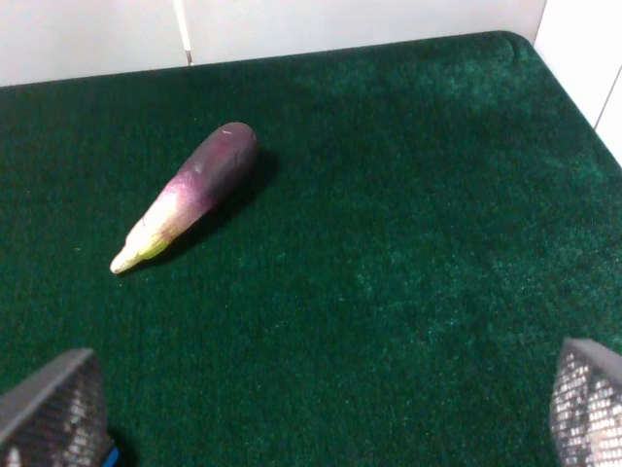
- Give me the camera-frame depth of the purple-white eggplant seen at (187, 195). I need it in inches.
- Depth: 18.9 in.
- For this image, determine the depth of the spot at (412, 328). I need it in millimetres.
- I'd estimate 441 mm.
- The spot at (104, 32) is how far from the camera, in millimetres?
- Looks like 640 mm.
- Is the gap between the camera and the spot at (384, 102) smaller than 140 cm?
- Yes.
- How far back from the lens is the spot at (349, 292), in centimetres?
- It's 46.1 cm away.
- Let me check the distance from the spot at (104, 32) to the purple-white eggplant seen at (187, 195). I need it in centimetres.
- Looks like 27.2 cm.
